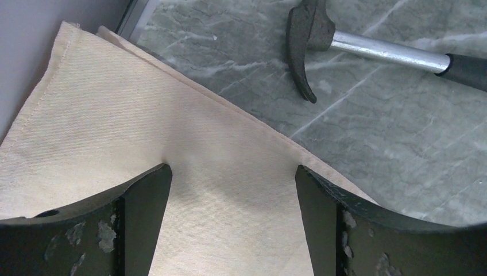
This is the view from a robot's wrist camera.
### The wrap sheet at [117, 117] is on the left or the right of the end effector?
left

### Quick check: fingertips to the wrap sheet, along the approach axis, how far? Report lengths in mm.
17 mm

